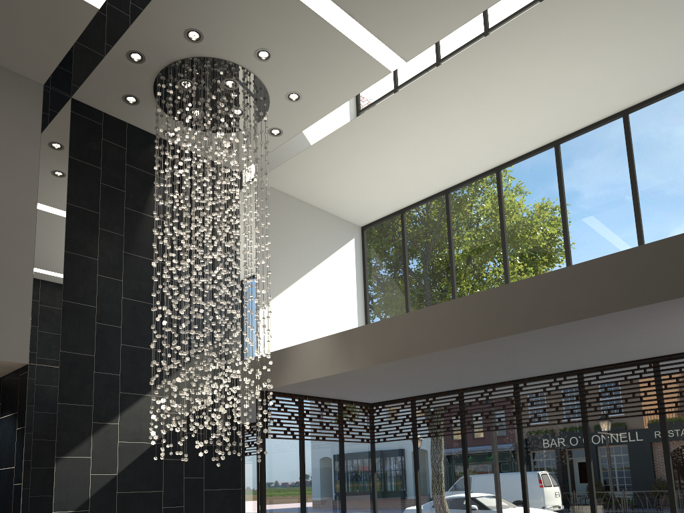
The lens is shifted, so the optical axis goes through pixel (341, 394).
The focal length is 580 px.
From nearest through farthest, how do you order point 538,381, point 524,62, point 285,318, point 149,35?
point 149,35, point 524,62, point 538,381, point 285,318

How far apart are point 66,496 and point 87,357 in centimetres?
150

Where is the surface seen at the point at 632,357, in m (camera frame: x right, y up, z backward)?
(3.31, 0.42, -6.56)

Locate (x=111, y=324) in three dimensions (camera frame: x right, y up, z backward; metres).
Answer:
(-2.61, 0.80, -6.54)

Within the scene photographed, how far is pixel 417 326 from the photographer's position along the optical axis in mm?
6140

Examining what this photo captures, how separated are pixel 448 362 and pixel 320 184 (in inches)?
150

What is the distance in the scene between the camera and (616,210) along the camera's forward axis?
23.2 ft

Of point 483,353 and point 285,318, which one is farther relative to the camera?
point 285,318

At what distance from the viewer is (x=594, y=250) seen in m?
7.23

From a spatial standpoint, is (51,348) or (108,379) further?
(108,379)

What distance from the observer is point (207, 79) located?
19.7ft

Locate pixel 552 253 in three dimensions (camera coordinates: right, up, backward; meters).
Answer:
(2.79, 1.87, -7.61)

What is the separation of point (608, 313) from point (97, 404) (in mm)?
5177

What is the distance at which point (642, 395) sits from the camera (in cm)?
662

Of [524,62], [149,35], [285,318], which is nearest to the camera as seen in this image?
[149,35]

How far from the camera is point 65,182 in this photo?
20.9 ft

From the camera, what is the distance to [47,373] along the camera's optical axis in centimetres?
596

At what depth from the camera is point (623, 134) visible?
23.3ft

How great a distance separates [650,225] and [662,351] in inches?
63.6

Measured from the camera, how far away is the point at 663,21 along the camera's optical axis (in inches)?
226

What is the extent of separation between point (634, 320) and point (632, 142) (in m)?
3.31

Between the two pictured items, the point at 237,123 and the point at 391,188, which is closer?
the point at 237,123

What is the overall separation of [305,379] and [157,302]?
202 centimetres
